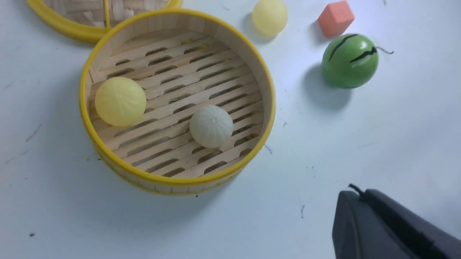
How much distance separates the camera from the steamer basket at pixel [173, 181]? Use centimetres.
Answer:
Estimated at 33.0 cm.
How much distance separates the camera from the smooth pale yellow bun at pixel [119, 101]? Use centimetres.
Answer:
Estimated at 35.1 cm.
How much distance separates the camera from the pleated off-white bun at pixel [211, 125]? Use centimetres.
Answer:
Estimated at 36.8 cm.
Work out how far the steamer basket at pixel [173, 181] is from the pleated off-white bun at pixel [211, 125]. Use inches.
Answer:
Somewhere around 3.1 in.
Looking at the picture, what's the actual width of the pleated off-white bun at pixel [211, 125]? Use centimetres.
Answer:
It's about 5.1 cm across.
